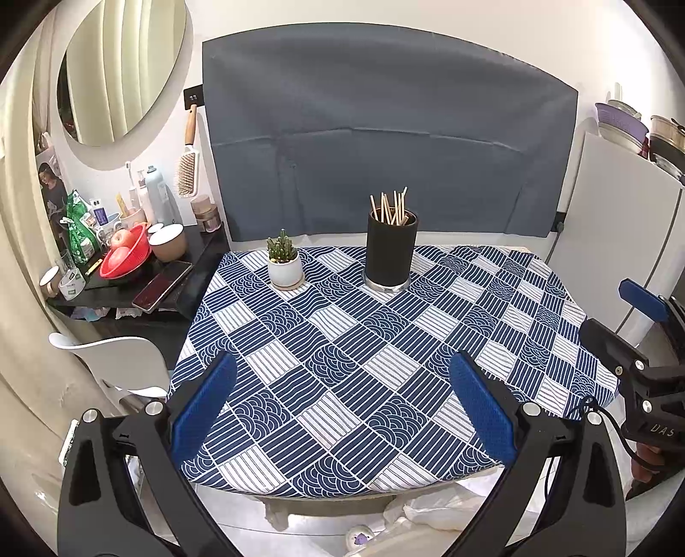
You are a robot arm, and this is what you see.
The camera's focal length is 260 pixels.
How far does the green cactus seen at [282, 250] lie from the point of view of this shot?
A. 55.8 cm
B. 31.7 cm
A
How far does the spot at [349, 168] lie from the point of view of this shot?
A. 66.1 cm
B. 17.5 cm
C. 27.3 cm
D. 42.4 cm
A
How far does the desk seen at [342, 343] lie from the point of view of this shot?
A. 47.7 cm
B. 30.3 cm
A
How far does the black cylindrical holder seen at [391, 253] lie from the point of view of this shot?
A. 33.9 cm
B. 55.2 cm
B
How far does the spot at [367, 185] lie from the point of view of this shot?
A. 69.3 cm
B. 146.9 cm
A
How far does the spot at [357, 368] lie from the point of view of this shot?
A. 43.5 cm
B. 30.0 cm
A
